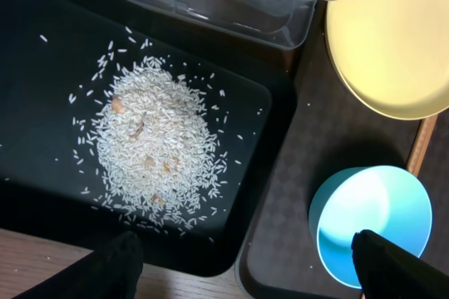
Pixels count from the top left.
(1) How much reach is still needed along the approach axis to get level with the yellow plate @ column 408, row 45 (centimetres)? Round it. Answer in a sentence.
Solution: The forward offset of the yellow plate @ column 408, row 45 from the gripper's fingertips along the approach axis is 23 cm.
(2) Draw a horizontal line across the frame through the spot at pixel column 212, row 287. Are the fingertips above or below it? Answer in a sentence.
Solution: In the frame, the fingertips are above the spot at pixel column 212, row 287.
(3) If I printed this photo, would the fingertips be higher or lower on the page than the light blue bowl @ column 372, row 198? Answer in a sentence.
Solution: The fingertips are lower in the photo.
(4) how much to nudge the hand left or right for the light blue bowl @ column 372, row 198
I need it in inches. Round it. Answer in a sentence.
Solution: The lateral move that lines the hand up with the light blue bowl @ column 372, row 198 is 5 in right.
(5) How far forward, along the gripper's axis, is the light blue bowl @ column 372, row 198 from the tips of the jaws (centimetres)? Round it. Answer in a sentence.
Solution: The forward distance from the fingertips along the gripper's pointing direction to the light blue bowl @ column 372, row 198 is 17 cm.
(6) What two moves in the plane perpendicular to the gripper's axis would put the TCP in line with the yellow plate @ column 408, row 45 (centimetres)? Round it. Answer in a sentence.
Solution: The alignment correction needed for the yellow plate @ column 408, row 45 in the gripper's frame is 17 cm right and 5 cm up.
